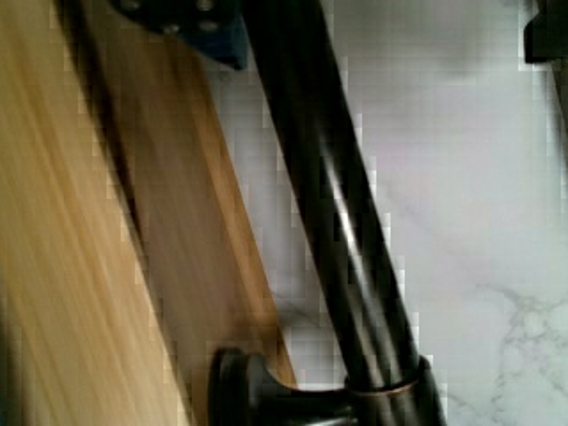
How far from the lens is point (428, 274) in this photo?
239mm

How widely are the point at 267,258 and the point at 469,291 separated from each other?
8.9 cm

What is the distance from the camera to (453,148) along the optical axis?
0.230 m

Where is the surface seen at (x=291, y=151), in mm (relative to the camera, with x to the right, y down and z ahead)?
(2, -17, 149)

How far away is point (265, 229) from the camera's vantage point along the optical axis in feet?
0.793

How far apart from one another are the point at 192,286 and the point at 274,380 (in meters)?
0.045

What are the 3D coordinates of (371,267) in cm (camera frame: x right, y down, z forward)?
(2.4, 1.5, 15.0)

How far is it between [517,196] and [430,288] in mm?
53

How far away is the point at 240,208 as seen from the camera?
0.233m

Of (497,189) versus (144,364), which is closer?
(144,364)

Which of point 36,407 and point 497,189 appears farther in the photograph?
point 497,189

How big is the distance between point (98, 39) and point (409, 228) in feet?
0.508

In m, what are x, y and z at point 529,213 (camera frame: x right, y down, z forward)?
(0.103, 0.000, 0.230)

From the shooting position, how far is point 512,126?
226 mm

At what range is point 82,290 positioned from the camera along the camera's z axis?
0.380ft

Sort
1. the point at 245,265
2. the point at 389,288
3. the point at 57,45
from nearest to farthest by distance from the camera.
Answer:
the point at 57,45 < the point at 389,288 < the point at 245,265

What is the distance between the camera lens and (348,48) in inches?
9.03

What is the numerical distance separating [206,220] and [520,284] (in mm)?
139

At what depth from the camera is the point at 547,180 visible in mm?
228

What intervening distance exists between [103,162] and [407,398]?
0.103 m

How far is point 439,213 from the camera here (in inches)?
9.25

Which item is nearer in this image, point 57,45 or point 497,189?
point 57,45

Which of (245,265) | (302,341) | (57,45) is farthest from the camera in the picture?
(302,341)
